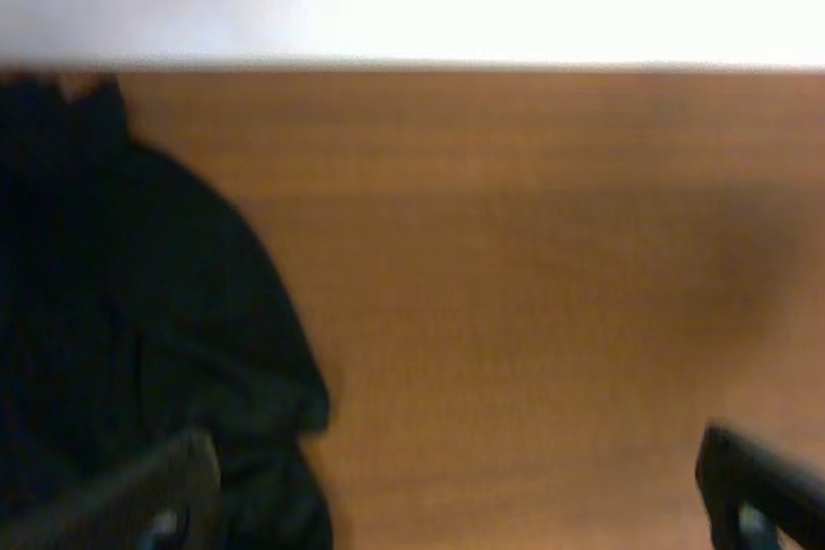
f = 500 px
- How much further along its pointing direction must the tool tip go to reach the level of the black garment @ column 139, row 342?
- 22.0 centimetres.
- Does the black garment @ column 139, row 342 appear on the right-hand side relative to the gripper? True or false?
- False.
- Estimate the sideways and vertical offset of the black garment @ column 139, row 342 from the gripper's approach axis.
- Left: 22.6 centimetres / down: 12.3 centimetres.
